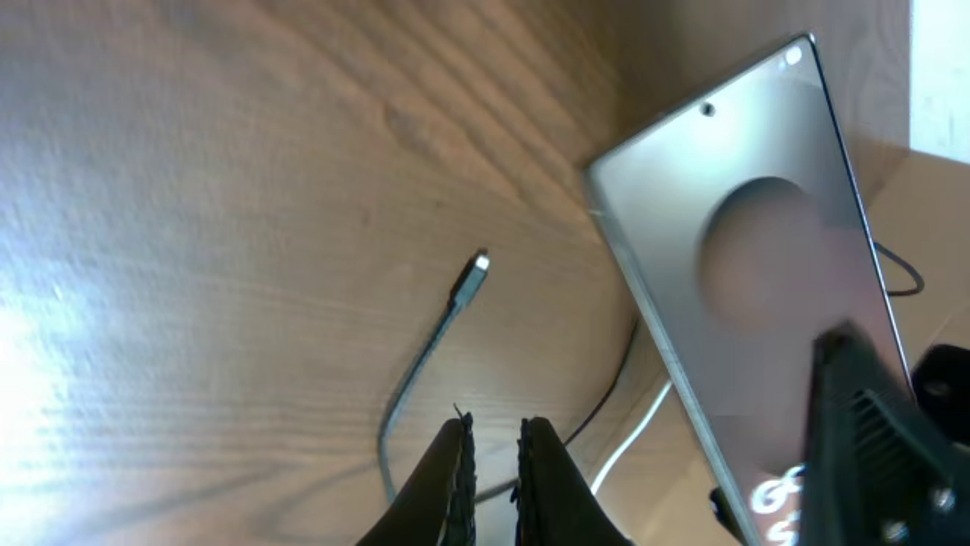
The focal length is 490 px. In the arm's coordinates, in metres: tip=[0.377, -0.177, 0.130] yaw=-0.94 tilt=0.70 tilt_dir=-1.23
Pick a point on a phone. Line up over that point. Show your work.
Phone: pixel (725, 203)
Spot straight below the gripper: (250, 188)
Error right in the image ≈ 0.093 m
Error up in the image ≈ 0.019 m, ignoring height (the point only appears below the landing spot because of the viewpoint)
Image right, in the arm's axes = (cos(yaw), sin(yaw)) = (cos(-0.94), sin(-0.94)) = (0.590, -0.808)
Image up, in the arm's axes = (-sin(yaw), cos(yaw)) = (0.808, 0.590)
Move = error right * image right + error up * image up = 0.093 * (0.590, -0.808) + 0.019 * (0.808, 0.590) = (0.070, -0.064) m
New position = tip + move = (0.377, -0.177) + (0.070, -0.064) = (0.447, -0.241) m
Length of the move = sqrt(0.070^2 + (-0.064)^2) = 0.095 m
Lined up before moving (within 0.02 m)? 0.095 >= 0.02, so no
